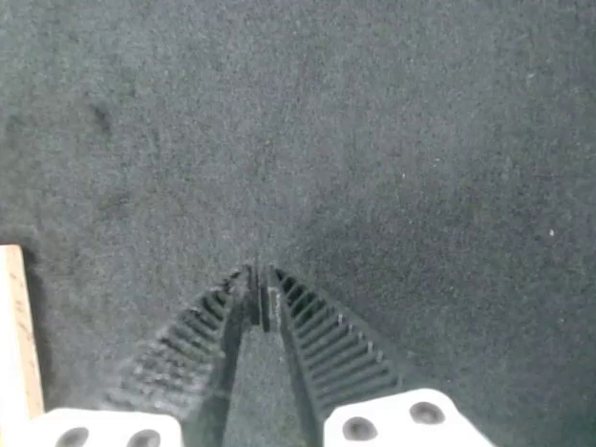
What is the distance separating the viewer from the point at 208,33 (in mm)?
137

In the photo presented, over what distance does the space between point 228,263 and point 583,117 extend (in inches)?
4.66

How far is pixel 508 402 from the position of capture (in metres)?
0.138

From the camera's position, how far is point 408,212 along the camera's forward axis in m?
0.137

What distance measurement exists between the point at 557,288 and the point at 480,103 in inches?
2.44

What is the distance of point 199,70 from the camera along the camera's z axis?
0.137 meters

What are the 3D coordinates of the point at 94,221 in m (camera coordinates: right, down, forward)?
(-0.067, -0.001, 0.142)

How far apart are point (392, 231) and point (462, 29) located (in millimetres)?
66

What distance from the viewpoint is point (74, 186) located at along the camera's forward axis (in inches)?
5.57

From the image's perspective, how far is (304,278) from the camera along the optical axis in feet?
0.457

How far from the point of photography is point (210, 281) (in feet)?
0.460

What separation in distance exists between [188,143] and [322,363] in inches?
3.31

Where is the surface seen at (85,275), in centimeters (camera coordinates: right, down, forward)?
(-7.0, 1.7, 14.3)

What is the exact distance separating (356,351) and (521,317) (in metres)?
0.074

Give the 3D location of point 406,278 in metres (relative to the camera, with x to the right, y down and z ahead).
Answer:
(0.034, 0.017, 0.138)

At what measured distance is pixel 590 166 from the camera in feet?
0.438

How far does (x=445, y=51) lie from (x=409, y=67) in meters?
0.012

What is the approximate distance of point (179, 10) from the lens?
0.450ft
